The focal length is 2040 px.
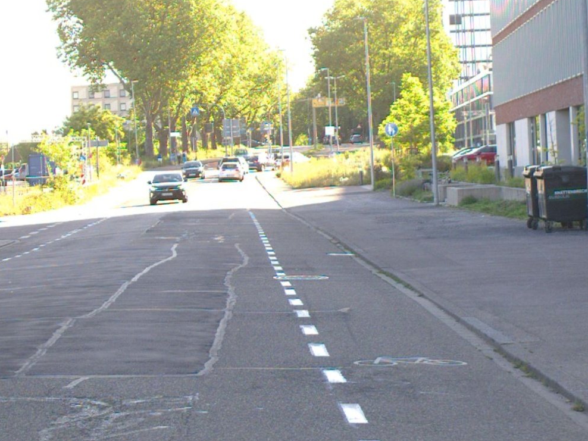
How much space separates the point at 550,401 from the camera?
13443 mm

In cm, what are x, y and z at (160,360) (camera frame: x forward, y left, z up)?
(1600, 105, -110)

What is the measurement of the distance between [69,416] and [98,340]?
5007 mm

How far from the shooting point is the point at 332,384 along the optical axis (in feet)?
46.8

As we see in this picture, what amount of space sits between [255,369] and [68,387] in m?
1.73

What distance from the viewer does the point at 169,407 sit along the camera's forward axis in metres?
13.1

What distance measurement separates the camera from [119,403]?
43.9ft

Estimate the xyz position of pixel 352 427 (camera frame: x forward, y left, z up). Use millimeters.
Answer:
(12062, -342, -1214)

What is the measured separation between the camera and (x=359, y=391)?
1390 centimetres

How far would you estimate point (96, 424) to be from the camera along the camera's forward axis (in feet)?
40.3

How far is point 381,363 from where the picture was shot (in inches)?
623

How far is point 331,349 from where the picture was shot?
17.0m

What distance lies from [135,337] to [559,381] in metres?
4.44

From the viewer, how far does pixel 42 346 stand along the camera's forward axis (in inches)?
677

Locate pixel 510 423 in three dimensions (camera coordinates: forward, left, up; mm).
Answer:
(12316, -1306, -1215)
